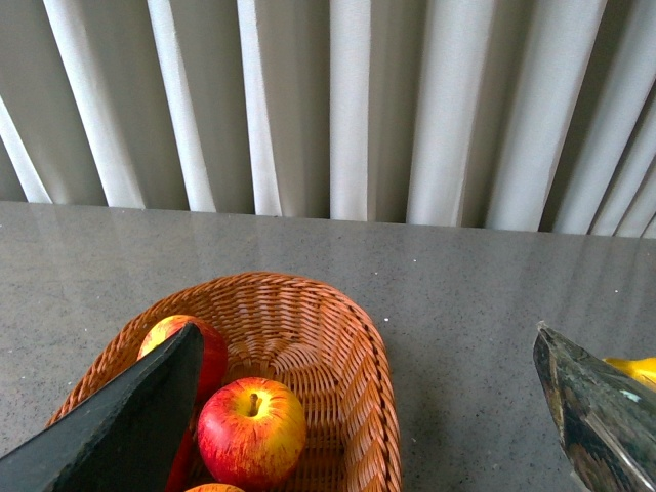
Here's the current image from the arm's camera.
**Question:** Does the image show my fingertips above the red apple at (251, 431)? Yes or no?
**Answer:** Yes.

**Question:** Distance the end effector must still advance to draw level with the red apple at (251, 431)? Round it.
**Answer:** 0.09 m.

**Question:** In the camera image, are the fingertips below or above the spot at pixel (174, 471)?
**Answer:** Above.

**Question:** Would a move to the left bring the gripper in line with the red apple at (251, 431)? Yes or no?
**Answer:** Yes.

